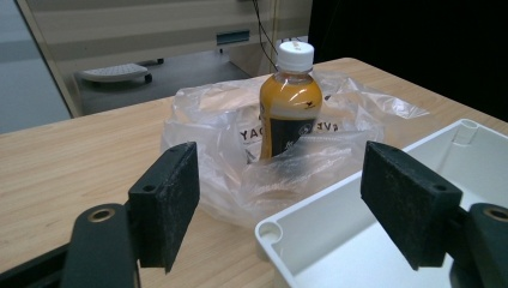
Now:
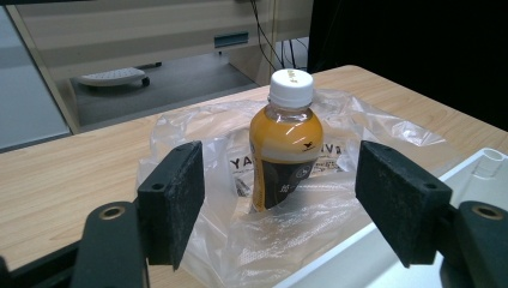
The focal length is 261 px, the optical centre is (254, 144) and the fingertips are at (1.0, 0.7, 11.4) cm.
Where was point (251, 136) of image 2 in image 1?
[261, 99]
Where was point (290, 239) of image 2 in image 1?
[294, 176]
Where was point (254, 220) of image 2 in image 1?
[264, 164]
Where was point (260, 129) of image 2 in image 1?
[269, 91]
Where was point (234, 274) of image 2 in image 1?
[249, 202]
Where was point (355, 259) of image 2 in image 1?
[348, 201]
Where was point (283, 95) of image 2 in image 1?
[289, 60]
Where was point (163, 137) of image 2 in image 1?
[182, 107]
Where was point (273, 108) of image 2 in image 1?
[281, 73]
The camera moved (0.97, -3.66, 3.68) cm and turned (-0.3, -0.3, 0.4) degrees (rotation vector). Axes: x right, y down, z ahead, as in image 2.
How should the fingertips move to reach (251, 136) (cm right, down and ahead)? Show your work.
In image 1: (261, 99)
Lens distortion: small
Corrected for the turn = (261, 99) rotated by (0.3, 0.3, -0.4) degrees = (262, 98)
Parallax in y = 98 - 136 = -38 px
Pixels from centre = 98 - 144 = -46 px
Depth = (focal length * move down - pixels from centre * move ahead) / parallax = (261 * (-3.66) - (-46) * 3.68) / (-38) = (-955.26 - (-169.28)) / (-38) = -785.98 / (-38) = 20.7 cm
Right of the camera = (x - centre x) * depth / focal length = (251 - 254) * 20.7 / 261 = -0.2 cm
Down from the camera = (y - centre y) * depth / focal length = (136 - 144) * 20.7 / 261 = -0.6 cm
Offset = (right, down, depth) - fingertips = (-0.2, -0.6, 20.7) - (1.0, 0.7, 11.4) = (-1.2, -1.3, 9.3) cm
Would the fingertips close on that exact spot? no
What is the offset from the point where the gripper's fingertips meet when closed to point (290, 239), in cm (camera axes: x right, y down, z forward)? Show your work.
In image 1: (294, 176)
Lens distortion: small
Corrected for the turn = (294, 176) rotated by (0.3, 0.3, -0.4) degrees = (296, 174)
Parallax in y = 174 - 239 = -65 px
Pixels from centre = 174 - 144 = 30 px
Depth = (focal length * move down - pixels from centre * move ahead) / parallax = (261 * (-3.66) - 30 * 3.68) / (-65) = (-955.26 - 110.4) / (-65) = -1065.66 / (-65) = 16.4 cm
Right of the camera = (x - centre x) * depth / focal length = (290 - 254) * 16.4 / 261 = 2.3 cm
Down from the camera = (y - centre y) * depth / focal length = (239 - 144) * 16.4 / 261 = 6.0 cm
Offset = (right, down, depth) - fingertips = (2.3, 6.0, 16.4) - (1.0, 0.7, 11.4) = (1.3, 5.3, 5.0) cm
Would the fingertips close on that exact spot? no
